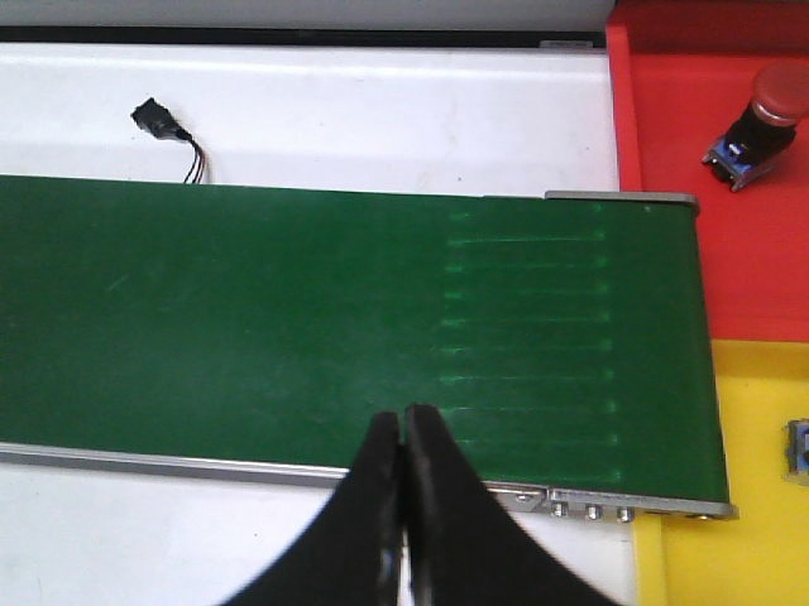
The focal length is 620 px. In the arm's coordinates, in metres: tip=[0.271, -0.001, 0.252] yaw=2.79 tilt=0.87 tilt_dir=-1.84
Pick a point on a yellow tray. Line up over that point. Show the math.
Yellow tray: at (746, 561)
Going straight down, the gripper lands at: (454, 556)
Error right in the picture ≈ 0.140 m
Error up in the picture ≈ -0.002 m
Picture right, in the arm's axes = (cos(yaw), sin(yaw)) = (cos(2.79), sin(2.79)) = (-0.939, 0.344)
Picture up, in the arm's axes = (-sin(yaw), cos(yaw)) = (-0.344, -0.939)
Move = error right × picture right + error up × picture up = 0.140 × (-0.939, 0.344) + (-0.002) × (-0.344, -0.939) = (-0.131, 0.050) m
New position = tip + move = (0.271, -0.001) + (-0.131, 0.050) = (0.140, 0.049) m
Length of the move = √((-0.131)² + 0.050²) = 0.140 m
Lined up before the move (within 0.02 m)? 0.140 ≥ 0.02, so no
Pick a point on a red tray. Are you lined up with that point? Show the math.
Red tray: at (687, 59)
Going straight down, the gripper lands at: (454, 556)
Error right in the picture ≈ 0.184 m
Error up in the picture ≈ 0.322 m
Picture right, in the arm's axes = (cos(yaw), sin(yaw)) = (cos(2.79), sin(2.79)) = (-0.939, 0.344)
Picture up, in the arm's axes = (-sin(yaw), cos(yaw)) = (-0.344, -0.939)
Move = error right × picture right + error up × picture up = 0.184 × (-0.939, 0.344) + 0.322 × (-0.344, -0.939) = (-0.284, -0.239) m
New position = tip + move = (0.271, -0.001) + (-0.284, -0.239) = (-0.013, -0.240) m
Length of the move = √((-0.284)² + (-0.239)²) = 0.371 m
Lined up (within 0.02 m)? 0.371 ≥ 0.02, so no
